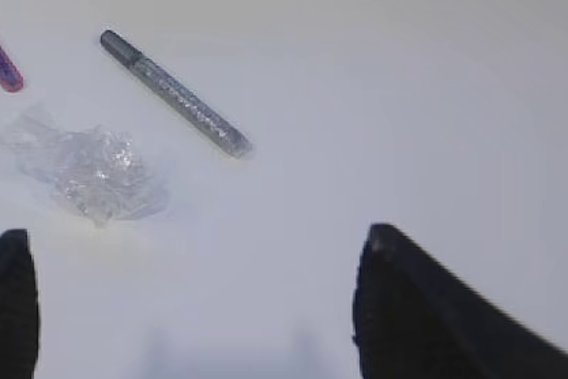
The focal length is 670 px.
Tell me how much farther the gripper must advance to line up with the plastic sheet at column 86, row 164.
9.9 in
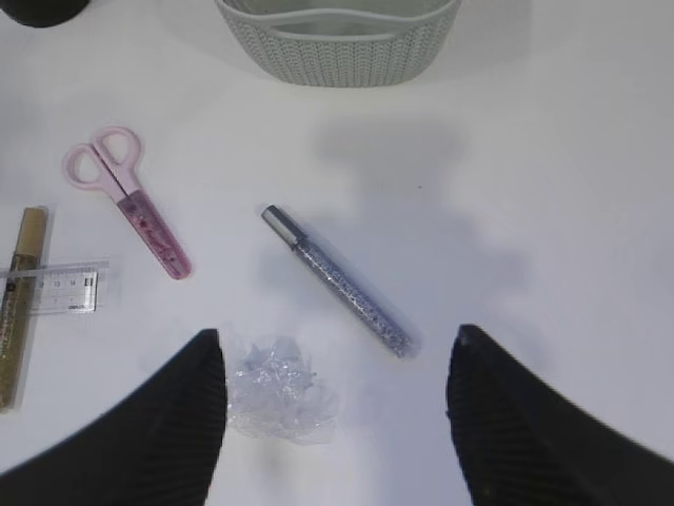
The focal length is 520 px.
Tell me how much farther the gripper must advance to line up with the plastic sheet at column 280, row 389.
6.0 in
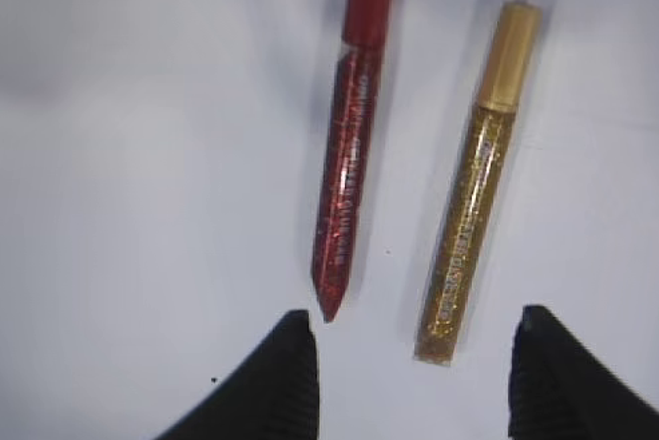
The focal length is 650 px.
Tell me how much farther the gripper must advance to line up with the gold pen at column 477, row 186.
3.6 in
